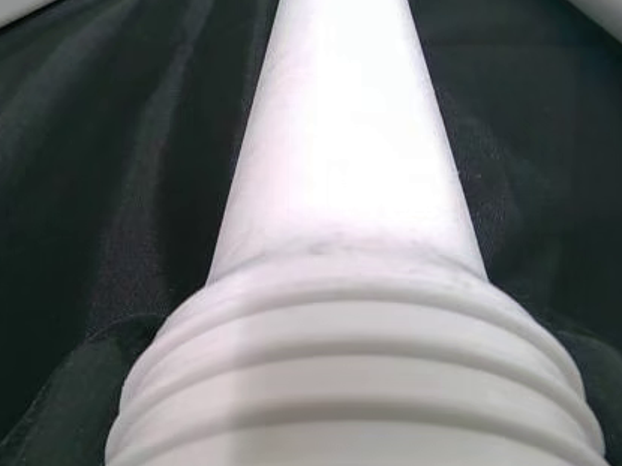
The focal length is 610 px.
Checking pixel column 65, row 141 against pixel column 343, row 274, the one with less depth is pixel column 343, row 274.
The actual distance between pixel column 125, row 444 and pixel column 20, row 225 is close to 10 centimetres.
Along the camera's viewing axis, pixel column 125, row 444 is 6 centimetres out.
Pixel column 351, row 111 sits 10 centimetres from the camera.
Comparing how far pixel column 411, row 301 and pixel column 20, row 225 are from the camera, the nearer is pixel column 411, row 301.
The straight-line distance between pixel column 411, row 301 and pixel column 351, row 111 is 4 centimetres.
